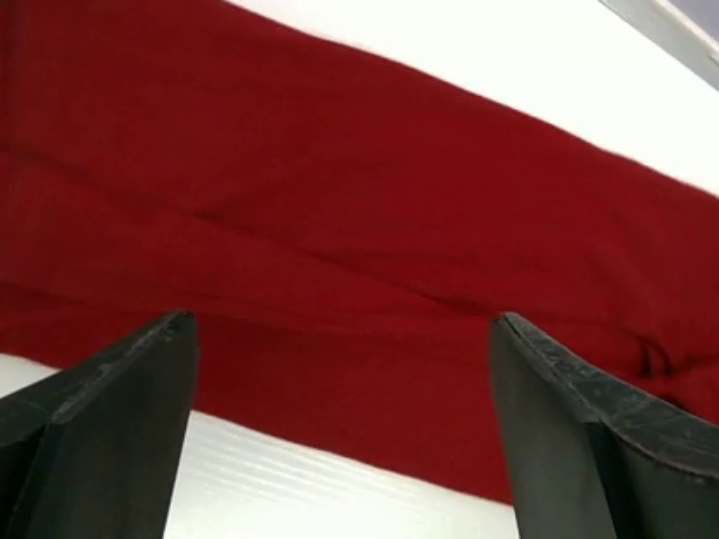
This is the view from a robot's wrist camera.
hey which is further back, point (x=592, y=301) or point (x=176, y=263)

Point (x=592, y=301)

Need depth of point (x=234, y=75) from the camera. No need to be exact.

13 inches

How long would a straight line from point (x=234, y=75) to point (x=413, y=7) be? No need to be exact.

5 inches

